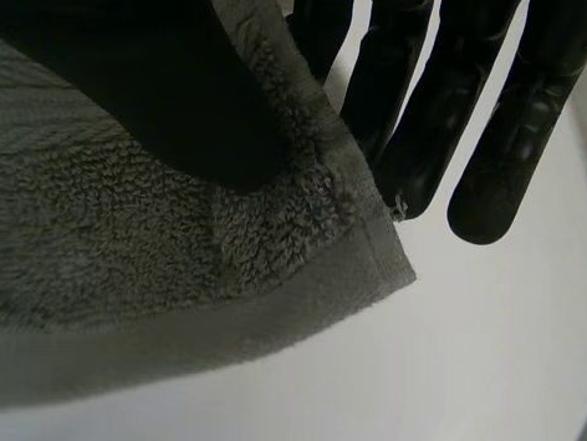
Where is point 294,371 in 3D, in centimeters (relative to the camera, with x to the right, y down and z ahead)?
(0.0, 7.6, 24.7)

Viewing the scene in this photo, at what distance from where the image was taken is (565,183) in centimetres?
54.2

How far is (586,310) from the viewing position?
50.4 cm

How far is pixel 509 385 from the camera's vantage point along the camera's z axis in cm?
37.6

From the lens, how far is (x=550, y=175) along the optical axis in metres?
0.52

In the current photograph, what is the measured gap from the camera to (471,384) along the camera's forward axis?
343mm

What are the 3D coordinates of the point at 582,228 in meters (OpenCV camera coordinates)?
(0.342, 0.009, 0.553)

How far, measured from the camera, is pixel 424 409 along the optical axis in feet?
1.01

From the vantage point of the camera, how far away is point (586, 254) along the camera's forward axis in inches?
21.20

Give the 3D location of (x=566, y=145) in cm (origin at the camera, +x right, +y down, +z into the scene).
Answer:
(32.4, -9.0, 55.8)

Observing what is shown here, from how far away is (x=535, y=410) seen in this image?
399mm

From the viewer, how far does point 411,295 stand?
1.026ft
